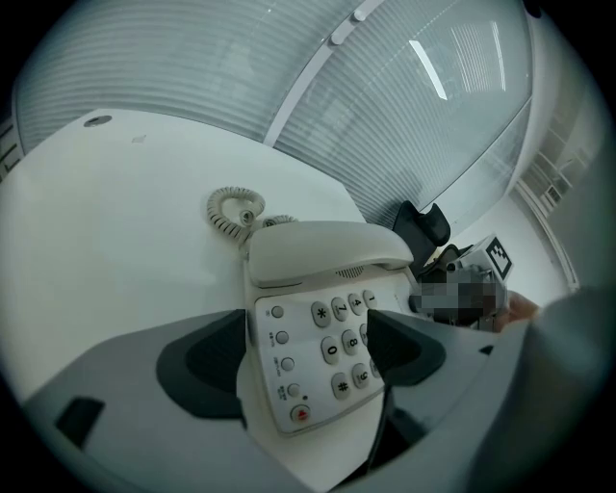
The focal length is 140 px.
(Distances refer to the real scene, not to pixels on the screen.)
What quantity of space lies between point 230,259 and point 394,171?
2.444 ft

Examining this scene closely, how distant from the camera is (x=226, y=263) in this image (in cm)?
15.0

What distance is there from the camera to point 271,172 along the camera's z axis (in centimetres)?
28.2

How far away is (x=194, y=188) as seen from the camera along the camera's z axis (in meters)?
0.167

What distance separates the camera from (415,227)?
77.2 cm

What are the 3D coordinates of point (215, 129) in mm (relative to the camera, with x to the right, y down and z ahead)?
(-222, -274, 252)

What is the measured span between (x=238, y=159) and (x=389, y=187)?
2.311 ft

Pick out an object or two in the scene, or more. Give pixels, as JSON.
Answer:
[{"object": "phone", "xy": [317, 255]}]

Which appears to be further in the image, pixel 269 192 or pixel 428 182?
pixel 428 182

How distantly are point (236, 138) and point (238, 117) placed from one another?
8.6 centimetres

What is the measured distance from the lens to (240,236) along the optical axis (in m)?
0.169

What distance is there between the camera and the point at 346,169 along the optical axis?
537mm

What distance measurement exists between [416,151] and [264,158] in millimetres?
661

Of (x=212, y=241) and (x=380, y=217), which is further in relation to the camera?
(x=380, y=217)

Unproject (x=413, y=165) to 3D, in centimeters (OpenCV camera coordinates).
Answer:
(50.6, -39.1, 56.4)

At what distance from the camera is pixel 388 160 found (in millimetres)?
525

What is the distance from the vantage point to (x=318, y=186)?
1.213 feet
